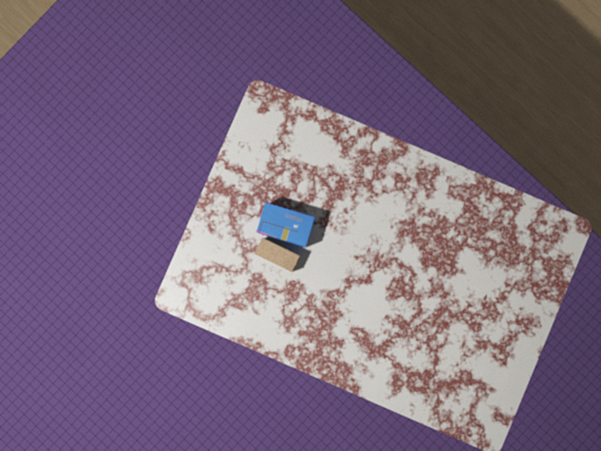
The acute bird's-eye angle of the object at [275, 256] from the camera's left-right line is 26 deg.
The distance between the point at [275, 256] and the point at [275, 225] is 0.04 meters.
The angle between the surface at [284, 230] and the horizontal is 0 deg.
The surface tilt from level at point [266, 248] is 0 deg.
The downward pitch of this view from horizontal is 87 deg.
